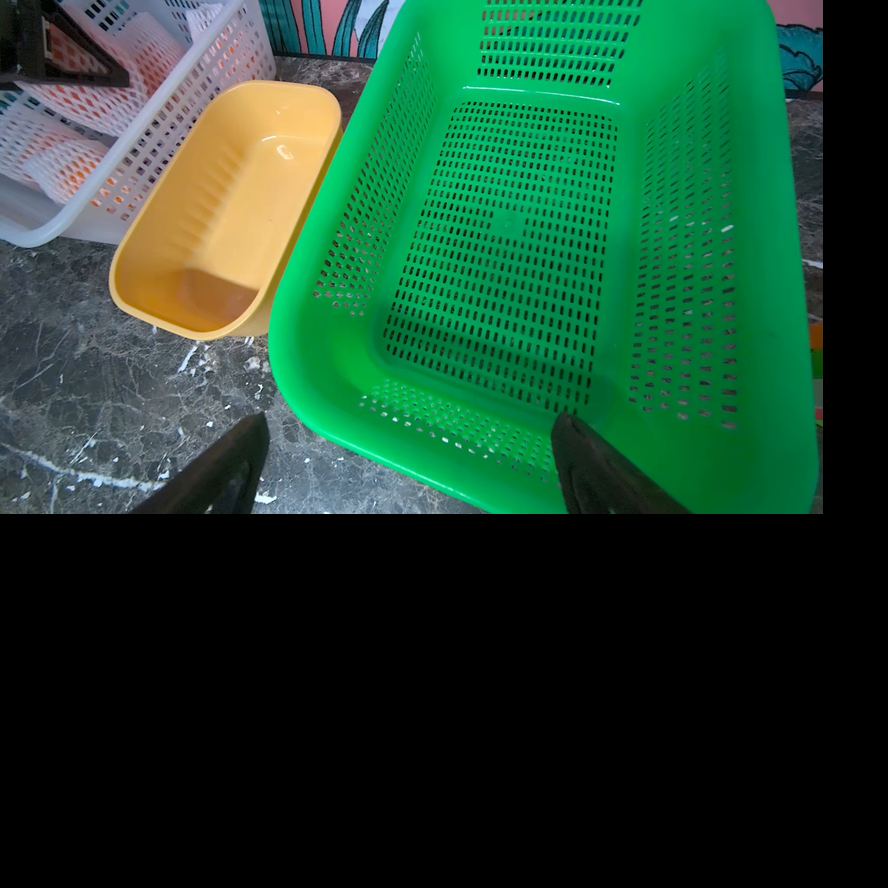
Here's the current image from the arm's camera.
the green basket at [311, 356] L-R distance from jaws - 0.062 m to the left.
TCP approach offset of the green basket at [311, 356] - 0.077 m.
